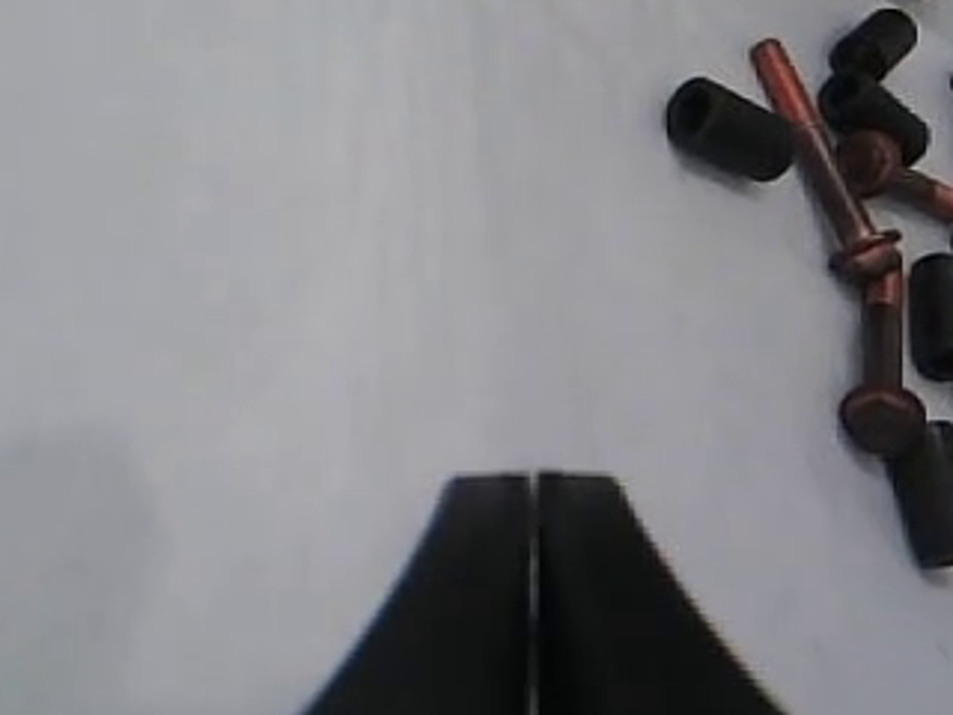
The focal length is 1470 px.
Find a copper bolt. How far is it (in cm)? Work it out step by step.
Pixel: (868, 254)
Edge pixels: (783, 45), (875, 274)
Apparent size = √((875 − 783)² + (274 − 45)²) = 247 px
True size ≈ 7.2 cm
Depth = focal length × true size ÷ apparent size = 1470 × 7.2 ÷ 247 = 42.9 cm
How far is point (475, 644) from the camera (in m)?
0.089
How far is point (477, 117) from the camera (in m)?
0.321
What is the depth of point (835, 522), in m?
0.355
